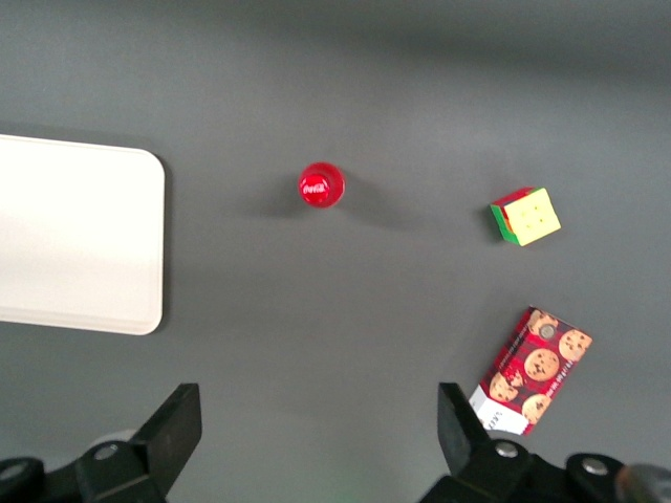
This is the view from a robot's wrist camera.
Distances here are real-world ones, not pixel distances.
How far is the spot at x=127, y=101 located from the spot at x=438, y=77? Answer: 16.4 in
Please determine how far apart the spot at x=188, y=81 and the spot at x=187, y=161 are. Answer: 4.2 in
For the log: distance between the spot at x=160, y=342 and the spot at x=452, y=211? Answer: 18.5 in
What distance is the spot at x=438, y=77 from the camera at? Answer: 21.0 in
